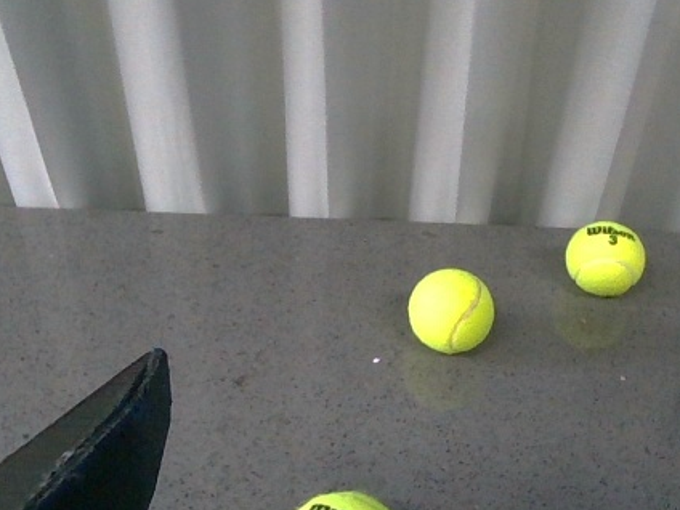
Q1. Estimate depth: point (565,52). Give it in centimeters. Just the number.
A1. 60.0

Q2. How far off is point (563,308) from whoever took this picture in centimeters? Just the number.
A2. 56.9

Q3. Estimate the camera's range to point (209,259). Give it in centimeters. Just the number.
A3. 63.2

